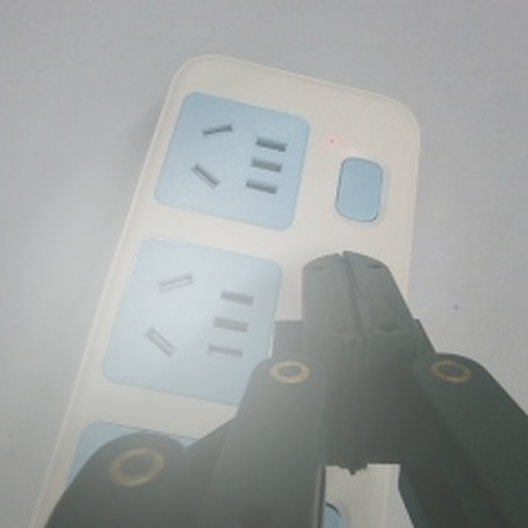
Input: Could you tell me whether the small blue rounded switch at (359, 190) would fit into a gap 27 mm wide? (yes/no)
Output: Yes.
